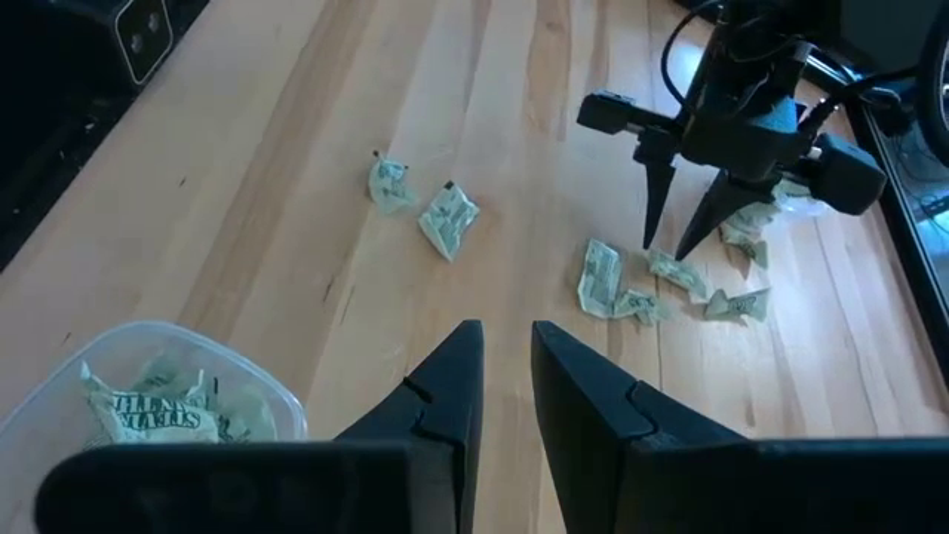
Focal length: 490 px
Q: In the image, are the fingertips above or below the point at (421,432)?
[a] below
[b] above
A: b
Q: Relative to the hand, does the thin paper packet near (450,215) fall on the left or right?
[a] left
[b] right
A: a
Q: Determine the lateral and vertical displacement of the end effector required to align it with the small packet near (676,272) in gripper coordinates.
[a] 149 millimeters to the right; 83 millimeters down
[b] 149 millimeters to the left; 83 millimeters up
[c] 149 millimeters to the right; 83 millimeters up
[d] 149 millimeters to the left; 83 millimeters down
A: a
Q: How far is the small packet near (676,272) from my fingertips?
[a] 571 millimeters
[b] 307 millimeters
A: b
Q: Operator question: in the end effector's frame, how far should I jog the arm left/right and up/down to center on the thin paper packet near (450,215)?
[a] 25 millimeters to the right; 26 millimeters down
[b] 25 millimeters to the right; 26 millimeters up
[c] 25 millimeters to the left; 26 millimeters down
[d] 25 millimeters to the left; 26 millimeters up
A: c
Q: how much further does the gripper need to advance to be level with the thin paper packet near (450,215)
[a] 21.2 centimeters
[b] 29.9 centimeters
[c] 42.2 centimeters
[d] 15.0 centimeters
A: a
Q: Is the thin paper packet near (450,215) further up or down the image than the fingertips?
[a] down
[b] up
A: b
